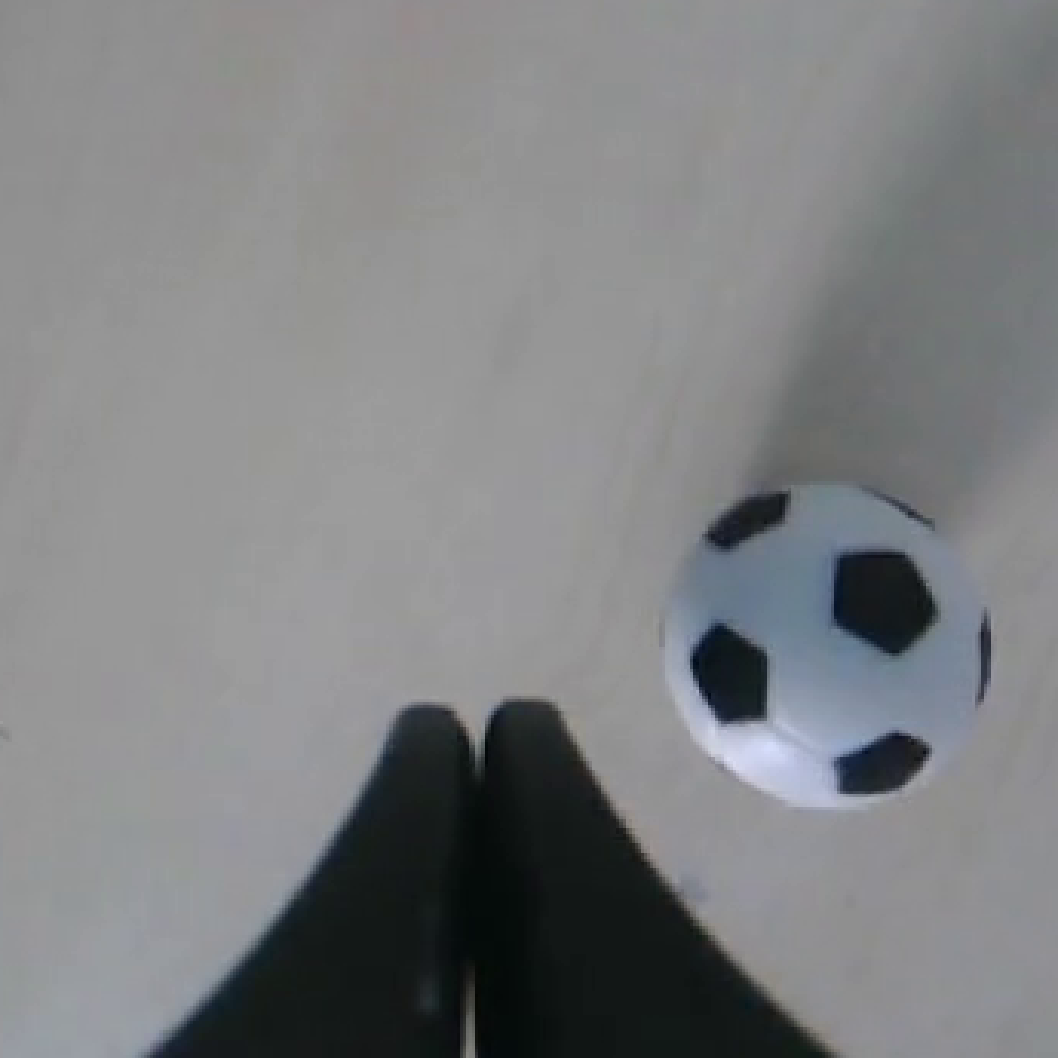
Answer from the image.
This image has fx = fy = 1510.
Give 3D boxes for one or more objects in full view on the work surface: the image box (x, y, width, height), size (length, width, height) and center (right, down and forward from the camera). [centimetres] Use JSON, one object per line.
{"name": "black and white soccer ball", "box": [662, 485, 329, 322], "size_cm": [3.1, 3.1, 3.6], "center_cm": [3.1, 0.8, 17.0]}

